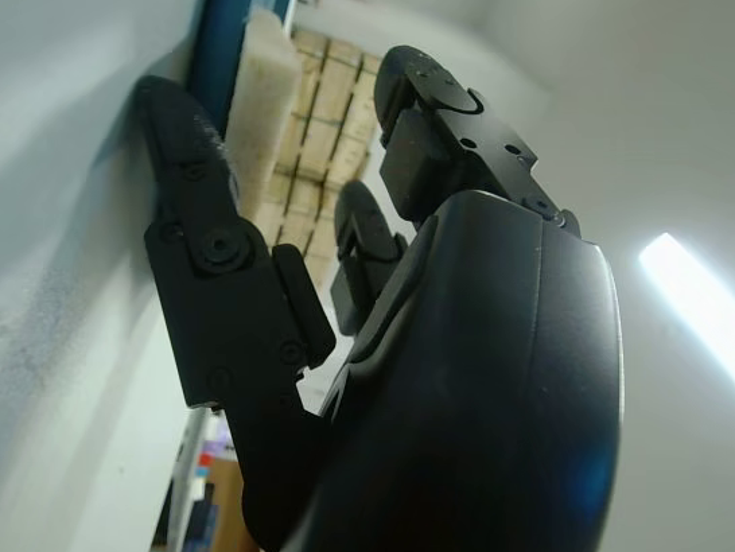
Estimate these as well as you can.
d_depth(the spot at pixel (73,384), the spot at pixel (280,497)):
32 mm
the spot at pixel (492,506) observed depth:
52 mm
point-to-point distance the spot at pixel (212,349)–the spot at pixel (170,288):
14 mm
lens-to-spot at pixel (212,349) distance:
71 mm
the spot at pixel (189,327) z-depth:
72 mm
